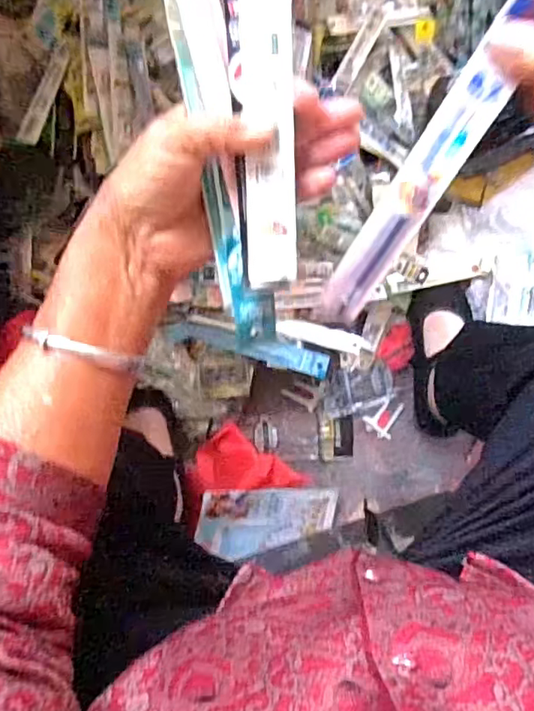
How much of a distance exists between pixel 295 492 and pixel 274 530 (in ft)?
0.184

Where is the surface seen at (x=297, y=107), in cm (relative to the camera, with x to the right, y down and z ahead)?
(1.6, -12.7, 27.8)

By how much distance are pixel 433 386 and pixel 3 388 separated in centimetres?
52.3

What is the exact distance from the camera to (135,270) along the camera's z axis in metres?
0.286

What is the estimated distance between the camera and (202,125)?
26.5cm

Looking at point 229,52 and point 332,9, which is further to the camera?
point 332,9

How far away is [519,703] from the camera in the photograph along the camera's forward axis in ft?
0.639

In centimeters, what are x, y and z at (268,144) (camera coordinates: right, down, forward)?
(0.1, -10.8, 28.0)

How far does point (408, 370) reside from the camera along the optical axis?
754 mm

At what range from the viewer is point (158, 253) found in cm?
28.8

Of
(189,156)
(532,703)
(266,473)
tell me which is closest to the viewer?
(532,703)

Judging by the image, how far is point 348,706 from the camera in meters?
0.215

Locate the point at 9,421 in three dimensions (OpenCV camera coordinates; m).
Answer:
(-0.116, 0.029, 0.264)

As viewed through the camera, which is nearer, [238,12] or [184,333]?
[238,12]

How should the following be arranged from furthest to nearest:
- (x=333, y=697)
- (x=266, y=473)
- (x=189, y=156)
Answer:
(x=266, y=473) > (x=189, y=156) > (x=333, y=697)

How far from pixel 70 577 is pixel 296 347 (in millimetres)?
433

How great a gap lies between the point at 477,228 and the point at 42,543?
687mm

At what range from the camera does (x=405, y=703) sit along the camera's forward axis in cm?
19.0

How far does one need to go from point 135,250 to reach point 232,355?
42.2cm

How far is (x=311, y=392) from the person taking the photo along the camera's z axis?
0.741 m

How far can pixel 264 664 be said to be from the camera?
23.5 cm

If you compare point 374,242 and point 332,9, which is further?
point 332,9

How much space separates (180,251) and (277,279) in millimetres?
53
